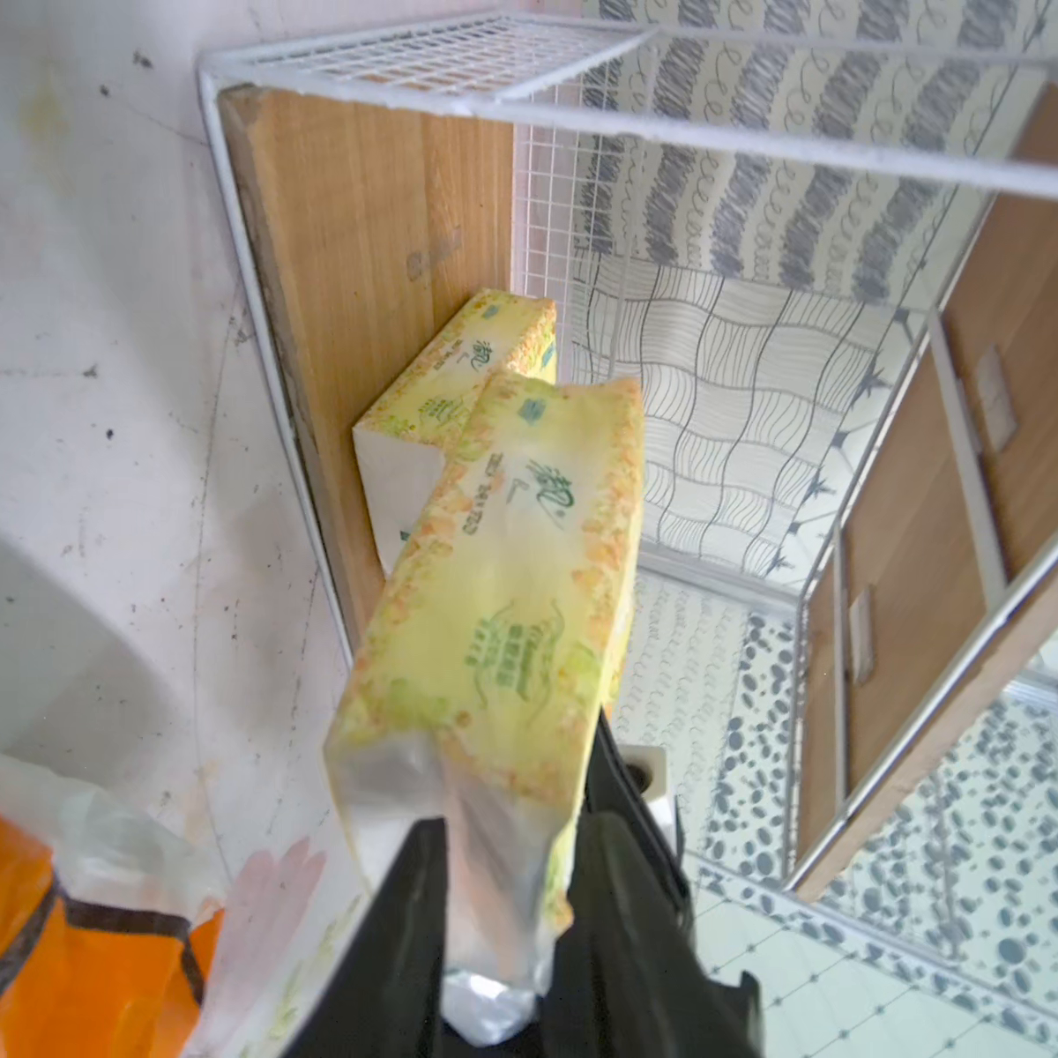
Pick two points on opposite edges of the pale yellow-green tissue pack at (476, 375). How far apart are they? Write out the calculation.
Real span ~ 13.0 cm
Edge pixels: (366, 504), (543, 298)
Span in the image = sqrt((543 - 366)**2 + (504 - 298)**2) = 272 px
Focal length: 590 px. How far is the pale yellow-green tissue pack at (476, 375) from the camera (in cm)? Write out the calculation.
Distance from the camera = focal length * real span / span in the image = 590 * 13.0 / 272 = 28.2 cm
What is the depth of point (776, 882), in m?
0.599
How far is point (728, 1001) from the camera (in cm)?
15.3
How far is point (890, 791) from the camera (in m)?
0.217
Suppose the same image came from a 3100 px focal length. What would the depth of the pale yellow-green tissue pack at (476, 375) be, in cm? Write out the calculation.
Distance from the camera = focal length * real span / span in the image = 3100 * 13.0 / 272 = 148.2 cm
